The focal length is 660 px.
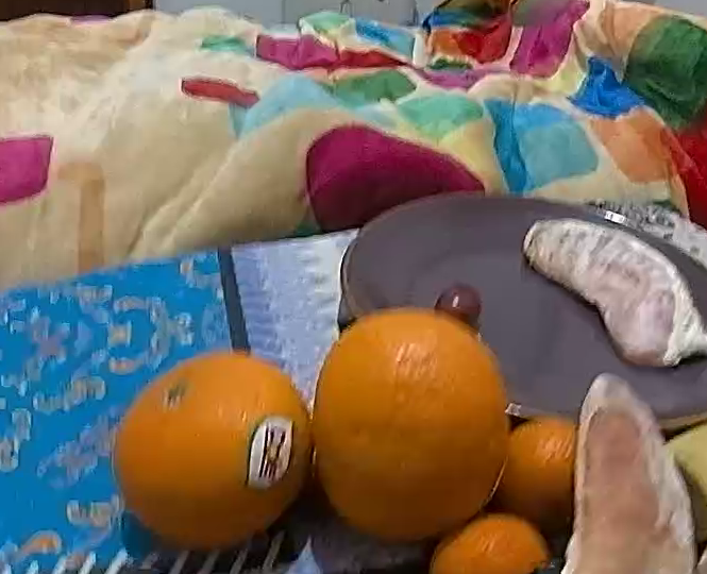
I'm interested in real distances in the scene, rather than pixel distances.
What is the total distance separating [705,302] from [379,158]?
27.3 centimetres

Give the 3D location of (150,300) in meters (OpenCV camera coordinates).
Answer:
(-0.096, 0.004, 0.300)

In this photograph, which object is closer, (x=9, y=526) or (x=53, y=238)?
(x=9, y=526)

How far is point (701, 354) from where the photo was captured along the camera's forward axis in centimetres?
26.4

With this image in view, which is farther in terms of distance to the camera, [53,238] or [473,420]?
[53,238]

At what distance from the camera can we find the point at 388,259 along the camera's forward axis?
1.017 ft

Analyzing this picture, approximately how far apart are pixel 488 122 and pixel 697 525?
1.649 ft

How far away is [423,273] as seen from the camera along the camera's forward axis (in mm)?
312

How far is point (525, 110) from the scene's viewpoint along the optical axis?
2.213 ft

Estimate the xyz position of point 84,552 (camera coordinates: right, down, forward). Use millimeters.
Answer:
(-85, 80, 181)

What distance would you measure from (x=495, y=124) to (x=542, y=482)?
504mm

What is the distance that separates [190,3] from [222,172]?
165.6 centimetres

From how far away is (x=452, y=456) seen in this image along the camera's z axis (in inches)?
6.36

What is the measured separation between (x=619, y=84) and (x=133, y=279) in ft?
2.272

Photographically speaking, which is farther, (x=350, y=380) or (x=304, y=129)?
(x=304, y=129)

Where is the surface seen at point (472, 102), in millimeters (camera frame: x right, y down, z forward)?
(118, -189, 637)

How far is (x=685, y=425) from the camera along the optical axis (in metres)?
0.205

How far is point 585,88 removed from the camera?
814 mm

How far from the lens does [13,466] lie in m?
0.211

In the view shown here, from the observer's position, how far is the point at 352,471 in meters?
0.164

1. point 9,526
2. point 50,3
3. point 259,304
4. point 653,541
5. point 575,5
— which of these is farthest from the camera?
point 50,3

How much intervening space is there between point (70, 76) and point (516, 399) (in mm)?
649

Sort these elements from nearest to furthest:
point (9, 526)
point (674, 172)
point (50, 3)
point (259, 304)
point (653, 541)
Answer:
point (653, 541) → point (9, 526) → point (259, 304) → point (674, 172) → point (50, 3)
